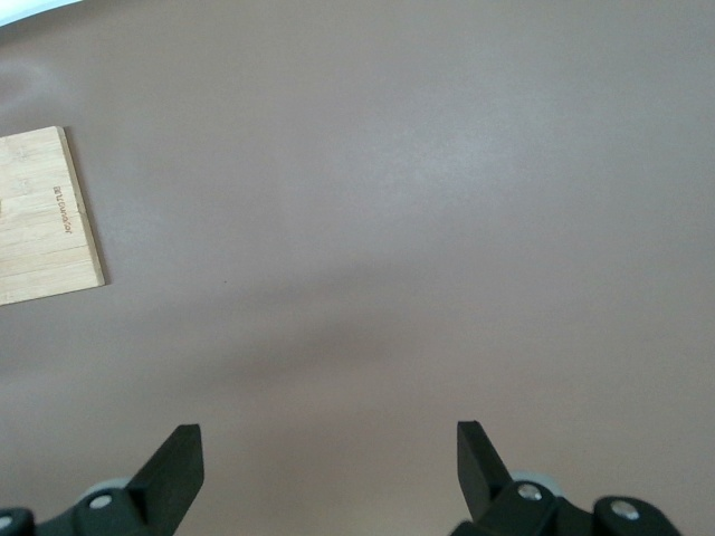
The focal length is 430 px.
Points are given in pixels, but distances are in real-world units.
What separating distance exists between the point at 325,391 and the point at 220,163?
14.61 inches

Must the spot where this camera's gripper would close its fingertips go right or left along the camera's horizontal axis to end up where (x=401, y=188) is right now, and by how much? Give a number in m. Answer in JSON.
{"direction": "right", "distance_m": 0.069}

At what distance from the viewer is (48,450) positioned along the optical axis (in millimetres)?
701

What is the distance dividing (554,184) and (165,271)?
1.892 ft

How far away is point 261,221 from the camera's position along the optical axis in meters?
0.628

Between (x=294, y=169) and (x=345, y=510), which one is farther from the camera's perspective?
(x=345, y=510)

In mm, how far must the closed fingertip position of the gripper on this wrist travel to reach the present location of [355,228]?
473

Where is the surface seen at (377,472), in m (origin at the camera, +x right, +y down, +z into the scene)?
(0.026, 0.317, 0.672)

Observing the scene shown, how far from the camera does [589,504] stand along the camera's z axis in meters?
0.657

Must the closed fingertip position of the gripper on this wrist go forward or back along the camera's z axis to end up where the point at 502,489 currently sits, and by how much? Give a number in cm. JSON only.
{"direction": "back", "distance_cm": 5.0}

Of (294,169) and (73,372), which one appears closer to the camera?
(294,169)

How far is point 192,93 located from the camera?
60.9cm

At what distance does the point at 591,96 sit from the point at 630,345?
13.99 inches

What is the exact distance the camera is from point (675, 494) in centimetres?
64.8

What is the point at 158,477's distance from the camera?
117 mm

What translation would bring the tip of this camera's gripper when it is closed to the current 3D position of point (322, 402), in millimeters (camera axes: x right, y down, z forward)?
(-47, 144, 497)

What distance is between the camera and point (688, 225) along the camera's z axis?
593 mm

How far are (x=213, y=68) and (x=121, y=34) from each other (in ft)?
0.463

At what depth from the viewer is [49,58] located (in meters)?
0.614

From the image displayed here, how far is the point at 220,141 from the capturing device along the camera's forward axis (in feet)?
2.020

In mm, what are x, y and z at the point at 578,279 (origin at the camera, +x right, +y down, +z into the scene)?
(310, 14, 612)

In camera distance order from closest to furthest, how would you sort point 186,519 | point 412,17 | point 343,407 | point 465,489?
1. point 465,489
2. point 412,17
3. point 343,407
4. point 186,519

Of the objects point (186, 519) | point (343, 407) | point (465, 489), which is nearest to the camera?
point (465, 489)

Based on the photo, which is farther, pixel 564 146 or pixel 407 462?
pixel 407 462

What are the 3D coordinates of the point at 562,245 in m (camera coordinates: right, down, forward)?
(0.285, -0.035, 0.607)

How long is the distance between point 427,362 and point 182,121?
499 mm

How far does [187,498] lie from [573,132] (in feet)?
2.050
